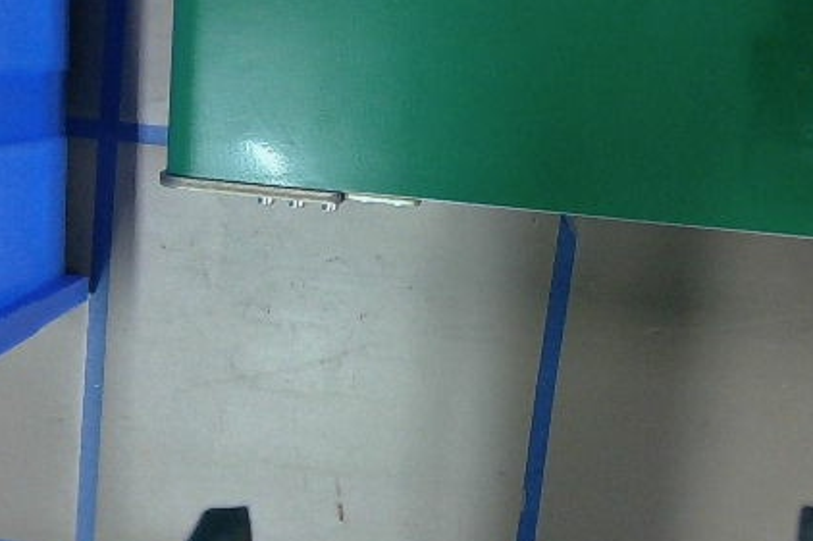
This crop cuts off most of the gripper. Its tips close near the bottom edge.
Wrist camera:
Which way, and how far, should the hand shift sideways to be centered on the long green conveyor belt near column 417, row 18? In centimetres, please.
My estimate is 3.4 centimetres to the left.
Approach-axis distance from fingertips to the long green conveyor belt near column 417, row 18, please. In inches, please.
9.2 inches ahead.
